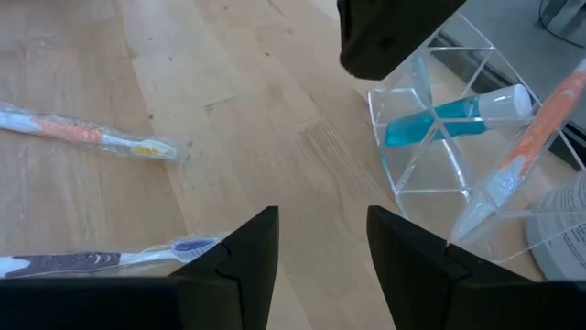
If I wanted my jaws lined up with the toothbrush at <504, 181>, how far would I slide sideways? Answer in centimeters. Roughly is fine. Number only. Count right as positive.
10
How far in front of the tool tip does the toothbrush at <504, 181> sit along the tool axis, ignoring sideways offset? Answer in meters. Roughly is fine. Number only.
0.05
